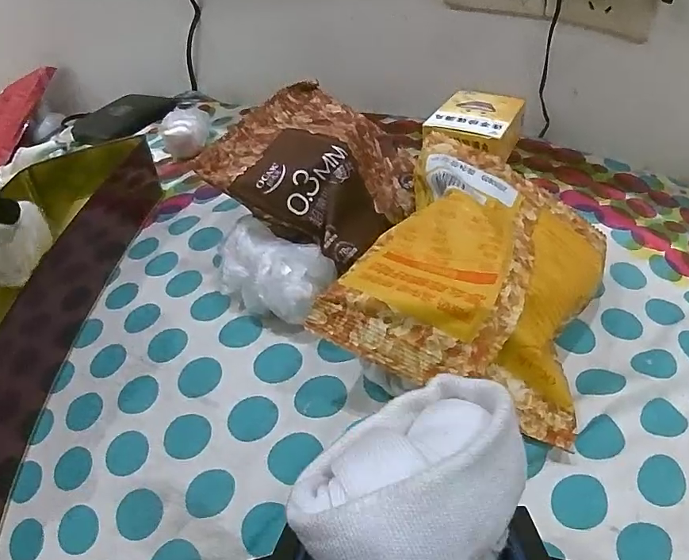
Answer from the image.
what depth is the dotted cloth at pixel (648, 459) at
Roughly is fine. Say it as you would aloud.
seventeen centimetres

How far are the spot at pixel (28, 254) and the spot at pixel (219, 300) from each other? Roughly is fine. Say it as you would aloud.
eighteen centimetres

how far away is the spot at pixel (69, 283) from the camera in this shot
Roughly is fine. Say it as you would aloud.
twenty-seven centimetres

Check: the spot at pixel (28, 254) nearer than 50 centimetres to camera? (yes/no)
yes

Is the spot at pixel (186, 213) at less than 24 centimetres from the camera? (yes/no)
no

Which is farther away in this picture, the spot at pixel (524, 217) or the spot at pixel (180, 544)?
the spot at pixel (524, 217)

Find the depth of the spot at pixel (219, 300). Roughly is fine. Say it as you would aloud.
twenty-eight centimetres

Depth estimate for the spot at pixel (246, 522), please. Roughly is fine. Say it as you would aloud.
seventeen centimetres

